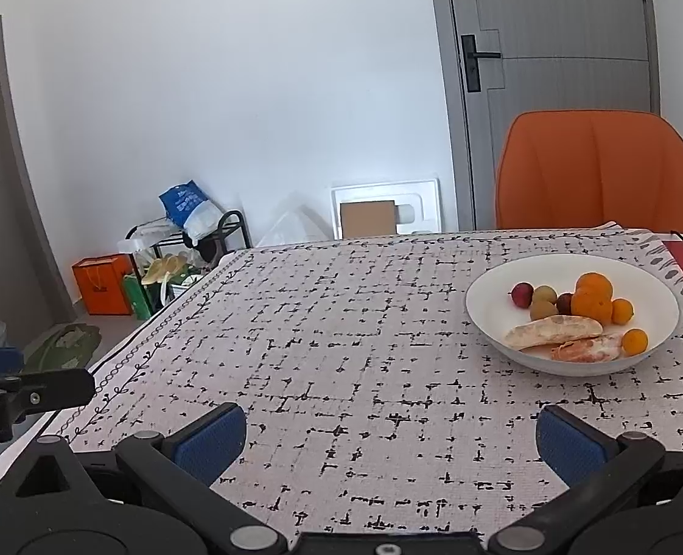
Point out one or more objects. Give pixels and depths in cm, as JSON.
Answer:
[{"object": "red fruit", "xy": [520, 293], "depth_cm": 43.0}, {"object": "tabletop", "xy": [375, 354], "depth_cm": 42.4}, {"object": "fruit bowl", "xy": [573, 305], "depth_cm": 37.9}]

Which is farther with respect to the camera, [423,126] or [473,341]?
[423,126]

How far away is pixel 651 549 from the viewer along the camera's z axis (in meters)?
0.04

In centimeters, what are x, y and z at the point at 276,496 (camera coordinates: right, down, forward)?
(-4.7, 14.9, 28.4)

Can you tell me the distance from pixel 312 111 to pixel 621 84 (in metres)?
1.29

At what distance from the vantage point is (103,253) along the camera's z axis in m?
2.53

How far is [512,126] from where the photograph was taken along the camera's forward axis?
0.83 m

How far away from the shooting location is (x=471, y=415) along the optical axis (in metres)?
0.32

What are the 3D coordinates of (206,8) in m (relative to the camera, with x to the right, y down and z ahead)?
(-0.654, -1.241, 1.773)

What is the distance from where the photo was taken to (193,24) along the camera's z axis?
1.82m

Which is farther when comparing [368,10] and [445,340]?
[368,10]

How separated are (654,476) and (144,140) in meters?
2.48

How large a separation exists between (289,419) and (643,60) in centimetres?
185.3

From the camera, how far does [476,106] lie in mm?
1652

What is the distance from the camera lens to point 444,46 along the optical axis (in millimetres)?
1586

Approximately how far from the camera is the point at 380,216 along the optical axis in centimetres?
191.9

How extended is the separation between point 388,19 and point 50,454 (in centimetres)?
188.8

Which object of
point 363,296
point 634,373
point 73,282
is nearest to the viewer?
point 634,373
